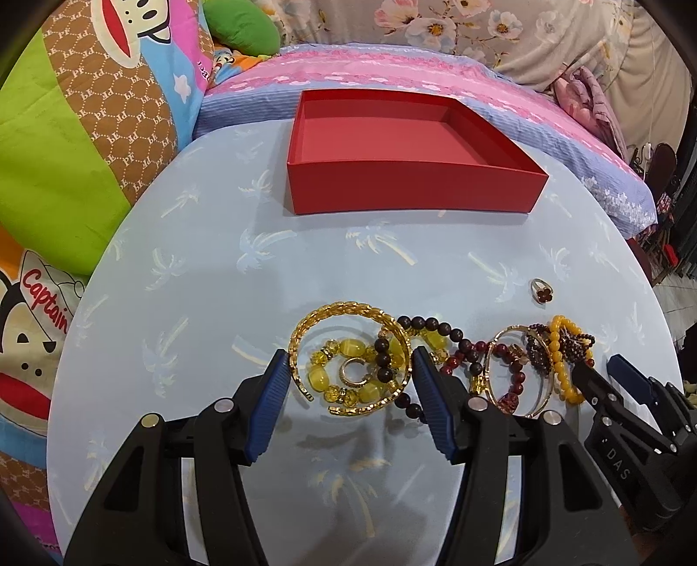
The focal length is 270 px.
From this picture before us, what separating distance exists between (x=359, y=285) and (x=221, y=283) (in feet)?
0.32

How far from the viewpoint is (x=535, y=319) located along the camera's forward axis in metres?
0.16

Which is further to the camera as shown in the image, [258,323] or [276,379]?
[258,323]

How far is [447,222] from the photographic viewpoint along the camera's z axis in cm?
21.3

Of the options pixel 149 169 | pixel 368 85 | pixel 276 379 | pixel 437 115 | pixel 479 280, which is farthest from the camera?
pixel 368 85

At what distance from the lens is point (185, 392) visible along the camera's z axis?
128mm

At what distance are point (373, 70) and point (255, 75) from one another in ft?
0.90

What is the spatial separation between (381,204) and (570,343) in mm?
184

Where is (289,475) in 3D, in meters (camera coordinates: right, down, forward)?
(-0.030, 0.097, 0.107)

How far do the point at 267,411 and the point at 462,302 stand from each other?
139 millimetres

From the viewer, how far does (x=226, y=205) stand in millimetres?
224

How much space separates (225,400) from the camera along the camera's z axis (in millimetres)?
74

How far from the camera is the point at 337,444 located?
0.12 m

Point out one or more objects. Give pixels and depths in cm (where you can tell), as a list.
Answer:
- woven gold cuff bangle (349, 355)
- empty red cardboard box (410, 185): 19.8 cm

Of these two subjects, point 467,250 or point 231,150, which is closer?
point 467,250

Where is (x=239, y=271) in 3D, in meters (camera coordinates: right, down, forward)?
(-0.078, -0.008, 0.180)

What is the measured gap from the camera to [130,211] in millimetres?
238

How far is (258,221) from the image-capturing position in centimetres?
21.0
